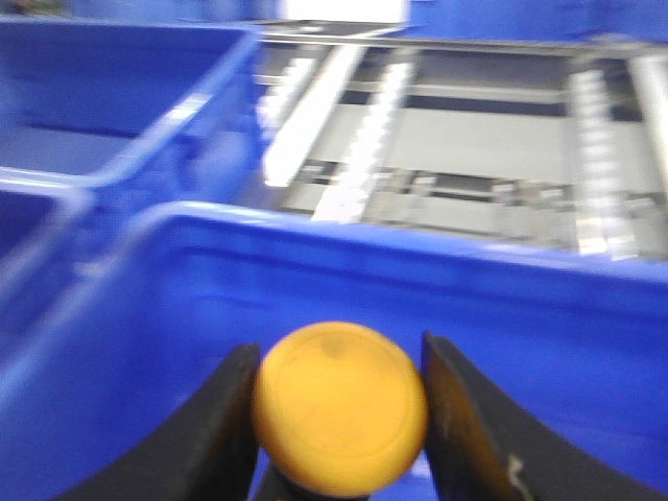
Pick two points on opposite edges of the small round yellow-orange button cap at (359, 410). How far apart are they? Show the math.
Actual size: about 3.4 cm
Edge pixels: (253, 410), (426, 410)
Size in pixels = 426 - 253 = 173 px
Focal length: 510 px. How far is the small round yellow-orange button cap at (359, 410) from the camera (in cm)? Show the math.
Distance = focal length * actual size / size in pixels = 510 * 3.4 / 173 = 10.0 cm
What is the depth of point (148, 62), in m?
0.642
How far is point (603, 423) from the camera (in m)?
0.366
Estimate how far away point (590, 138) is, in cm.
69.8
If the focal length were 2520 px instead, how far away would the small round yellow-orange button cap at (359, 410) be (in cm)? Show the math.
Distance = focal length * actual size / size in pixels = 2520 * 3.4 / 173 = 49.5 cm
